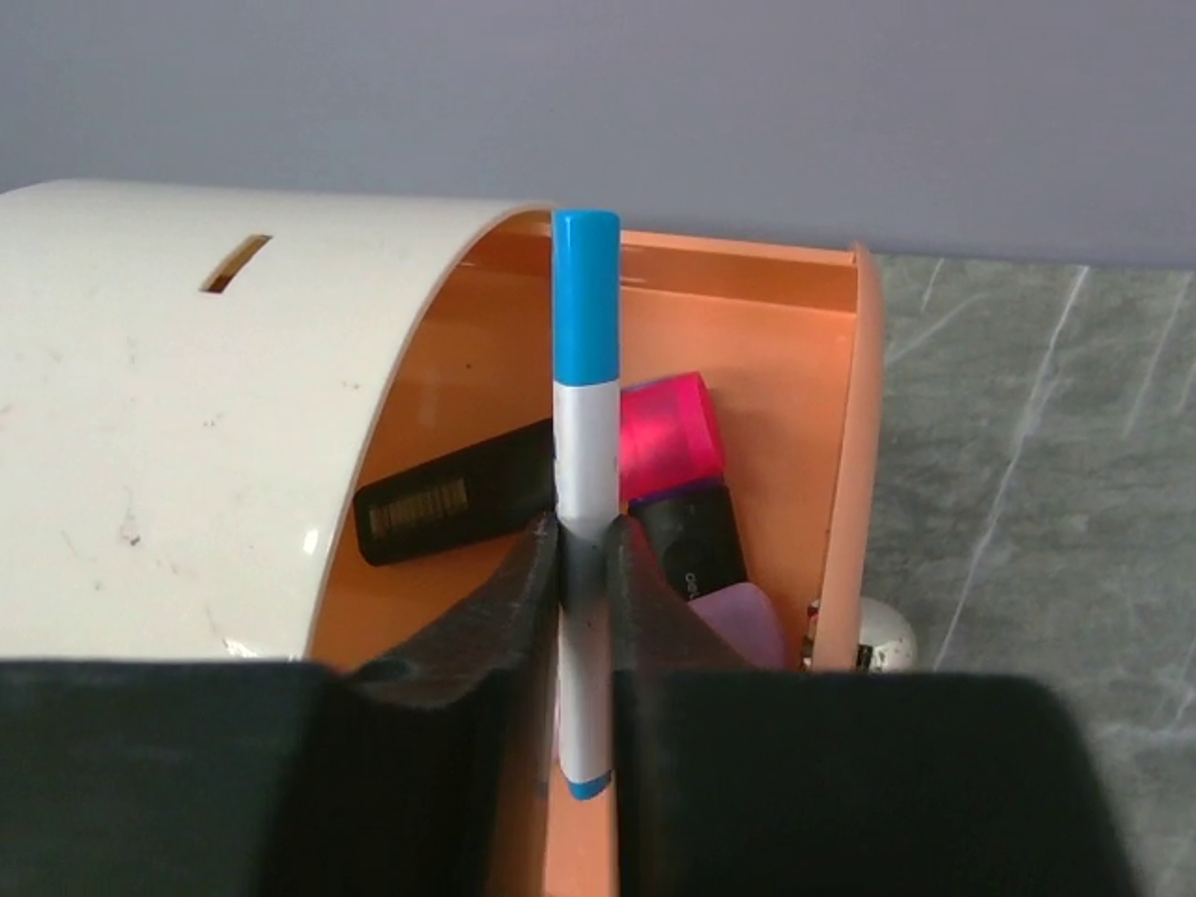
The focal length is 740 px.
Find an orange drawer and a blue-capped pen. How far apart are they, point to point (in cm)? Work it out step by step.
Orange drawer: at (823, 430), depth ≈ 19.9 cm
Blue-capped pen: at (585, 355), depth ≈ 12.5 cm
Difference in the image plane ≈ 6.3 cm
Depth difference = 19.9 − 12.5 = 7.4 cm
Straight-line distance = √(difference in the image plane² + depth difference²) = √(6.3² + 7.4²) = 9.7 cm
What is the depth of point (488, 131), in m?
0.366
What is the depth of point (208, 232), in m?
0.187
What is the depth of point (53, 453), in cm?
16.1
